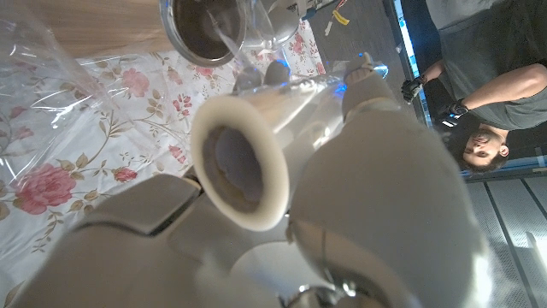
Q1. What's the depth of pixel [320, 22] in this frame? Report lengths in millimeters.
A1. ~1435 millimeters

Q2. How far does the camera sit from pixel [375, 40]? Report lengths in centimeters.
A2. ~163.0 centimeters

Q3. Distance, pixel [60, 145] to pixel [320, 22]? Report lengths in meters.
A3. ~1.598 meters

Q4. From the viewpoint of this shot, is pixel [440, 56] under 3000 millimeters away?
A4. yes

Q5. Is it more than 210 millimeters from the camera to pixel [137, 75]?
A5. yes

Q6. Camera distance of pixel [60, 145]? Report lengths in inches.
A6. ~15.2 inches

